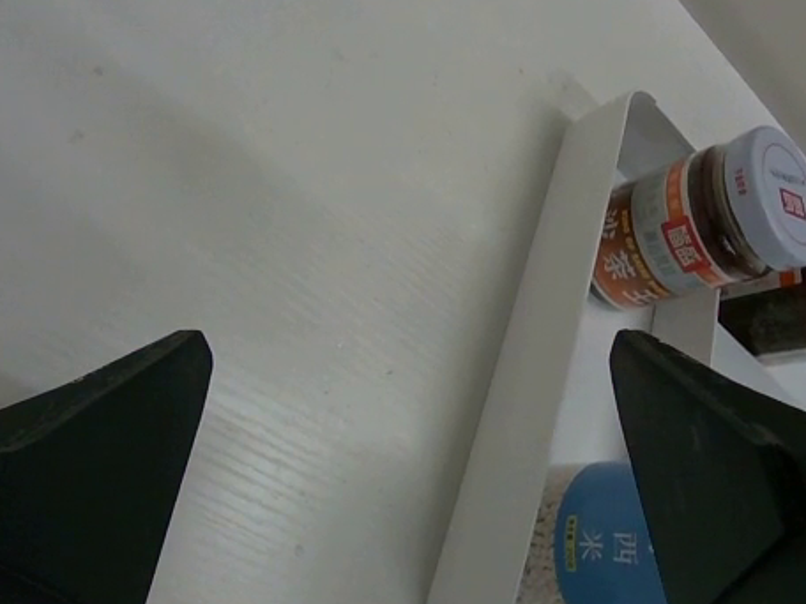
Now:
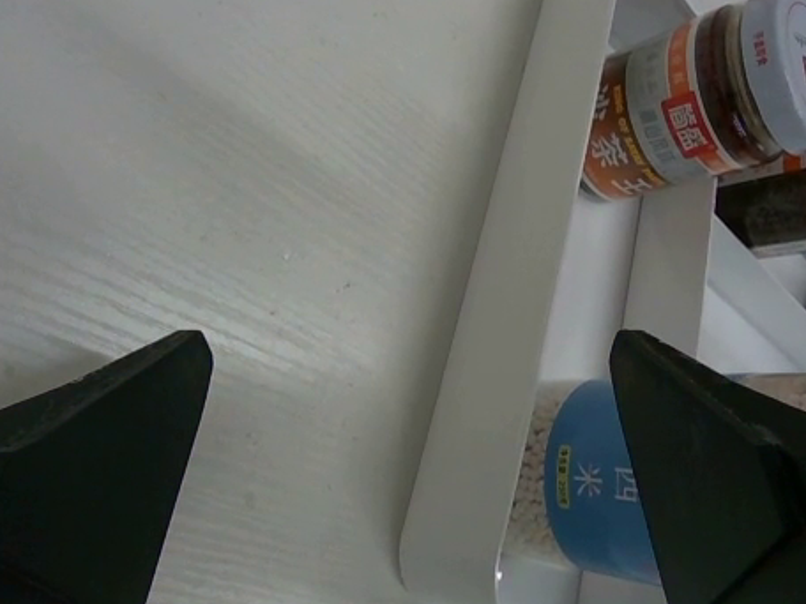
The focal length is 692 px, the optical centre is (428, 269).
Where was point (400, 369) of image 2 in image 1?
[431, 448]
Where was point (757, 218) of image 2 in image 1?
[759, 328]
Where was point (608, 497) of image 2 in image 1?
[609, 560]
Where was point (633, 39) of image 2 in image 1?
[641, 171]
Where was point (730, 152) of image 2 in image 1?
[723, 268]
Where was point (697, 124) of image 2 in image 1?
[692, 243]
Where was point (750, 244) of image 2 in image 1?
[756, 352]
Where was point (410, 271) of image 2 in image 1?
[443, 363]
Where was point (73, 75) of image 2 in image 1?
[186, 198]
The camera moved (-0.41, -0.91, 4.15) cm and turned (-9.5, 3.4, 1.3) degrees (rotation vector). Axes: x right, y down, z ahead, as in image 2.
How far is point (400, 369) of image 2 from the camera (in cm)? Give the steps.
Same point in image 1: (431, 448)
Lens distortion: small
Without the rotation = (431, 448) rotated by (9.5, -3.4, -1.3) degrees = (393, 330)
Shift in y = 330 - 369 = -39 px
Pixels from centre = 330 - 269 = 61 px
Depth = (focal length * move down - pixels from centre * move ahead) / shift = (692 * (-0.91) - 61 * 4.15) / (-39) = (-629.72 - 253.15) / (-39) = -882.87 / (-39) = 22.6 cm
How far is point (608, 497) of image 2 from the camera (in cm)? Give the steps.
Same point in image 1: (609, 560)
Lens distortion: small
Without the rotation = (609, 560) rotated by (9.5, -3.4, -1.3) degrees = (562, 426)
Shift in y = 426 - 497 = -71 px
Pixels from centre = 426 - 269 = 157 px
Depth = (focal length * move down - pixels from centre * move ahead) / shift = (692 * (-0.91) - 157 * 4.15) / (-71) = (-629.72 - 651.55) / (-71) = -1281.27 / (-71) = 18.0 cm
